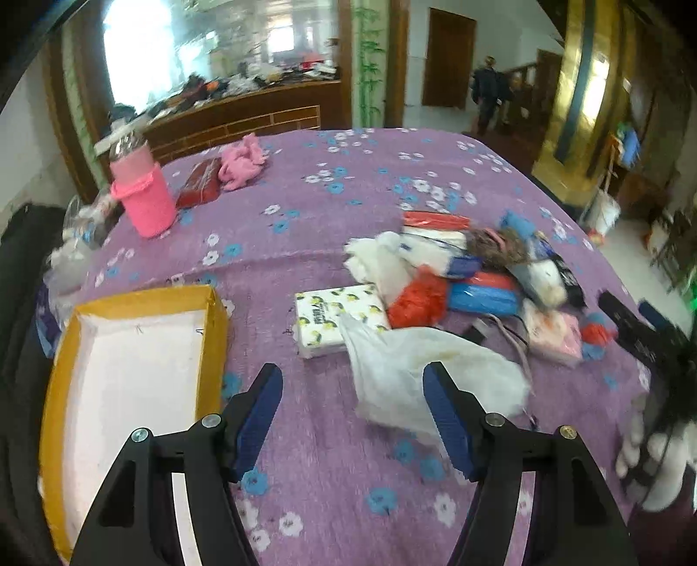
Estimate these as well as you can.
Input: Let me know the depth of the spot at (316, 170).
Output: 44.3 centimetres.
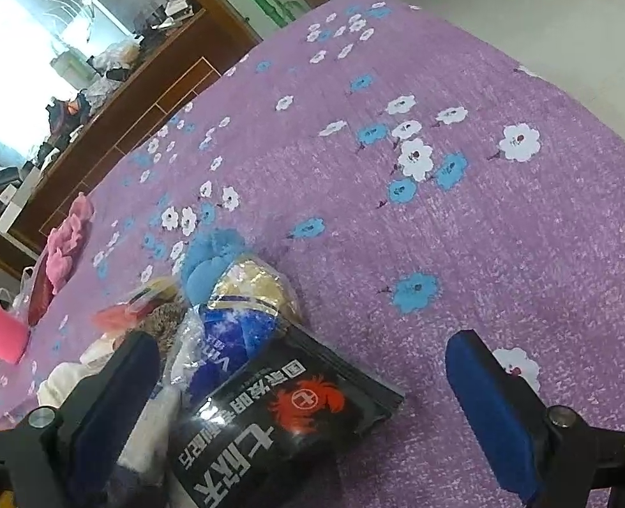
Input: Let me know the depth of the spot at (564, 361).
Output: 10.9 centimetres.
